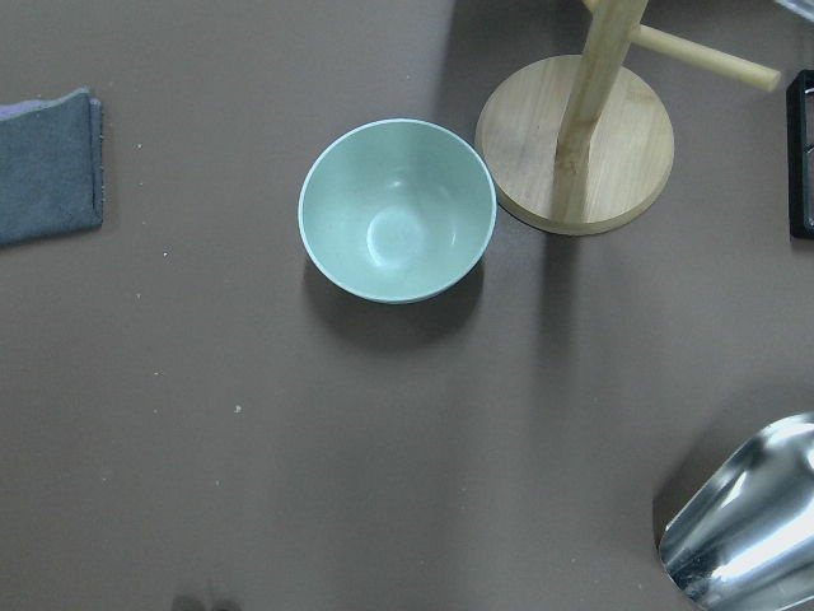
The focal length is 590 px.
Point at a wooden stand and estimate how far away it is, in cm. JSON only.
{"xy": [575, 133], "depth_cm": 42.1}
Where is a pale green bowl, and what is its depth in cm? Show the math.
Location: (400, 209)
Endpoints: (329, 278), (464, 142)
Span in the image = √((464 - 329)² + (278 - 142)²) = 192 px
True span ≈ 13.1 cm
Depth = focal length × true span / span in the image = 590 × 13.1 / 192 = 40.3 cm
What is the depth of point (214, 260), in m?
0.454
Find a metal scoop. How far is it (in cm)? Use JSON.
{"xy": [735, 547], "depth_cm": 36.1}
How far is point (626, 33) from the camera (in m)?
0.318
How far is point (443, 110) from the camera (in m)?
0.476
